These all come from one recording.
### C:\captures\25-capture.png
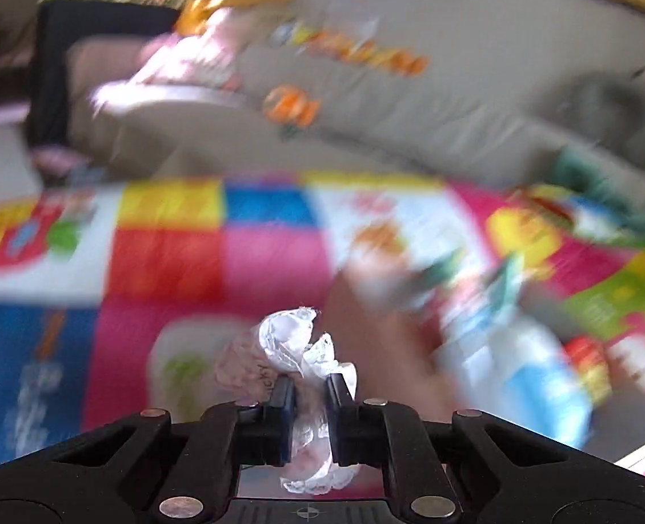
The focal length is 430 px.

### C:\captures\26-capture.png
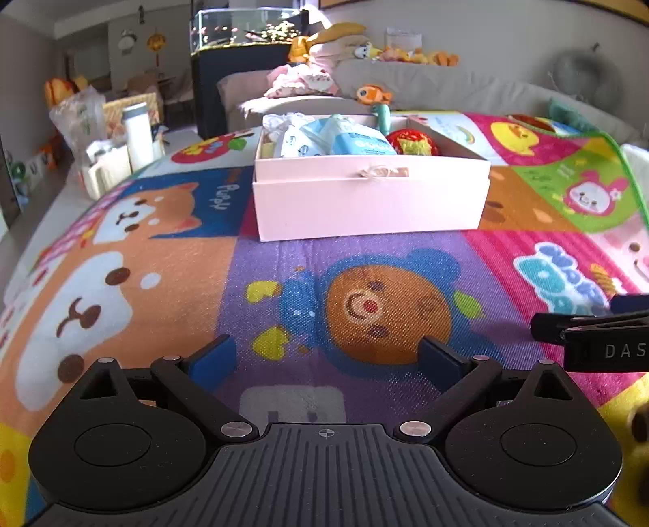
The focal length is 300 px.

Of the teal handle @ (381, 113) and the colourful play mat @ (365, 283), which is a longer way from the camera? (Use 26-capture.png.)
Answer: the teal handle
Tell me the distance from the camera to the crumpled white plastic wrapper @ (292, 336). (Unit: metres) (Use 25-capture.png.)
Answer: 0.131 m
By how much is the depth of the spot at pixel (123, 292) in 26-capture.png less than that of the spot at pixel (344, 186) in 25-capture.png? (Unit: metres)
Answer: 0.314 m
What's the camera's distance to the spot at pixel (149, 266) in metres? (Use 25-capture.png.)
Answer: 0.320 m
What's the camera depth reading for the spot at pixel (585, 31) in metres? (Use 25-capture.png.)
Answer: 1.000 m
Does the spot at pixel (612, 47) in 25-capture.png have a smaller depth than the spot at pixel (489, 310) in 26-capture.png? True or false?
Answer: false
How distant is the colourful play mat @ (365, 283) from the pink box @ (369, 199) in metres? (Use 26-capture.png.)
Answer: 0.069 m
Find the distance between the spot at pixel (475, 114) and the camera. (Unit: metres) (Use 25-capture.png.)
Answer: 1.129 m
